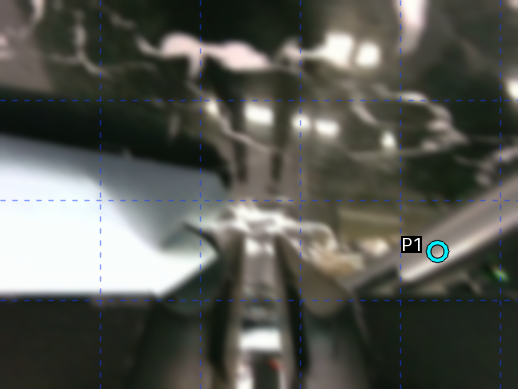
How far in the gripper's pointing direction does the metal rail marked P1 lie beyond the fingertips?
2.9 centimetres
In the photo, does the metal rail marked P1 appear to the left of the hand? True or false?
false
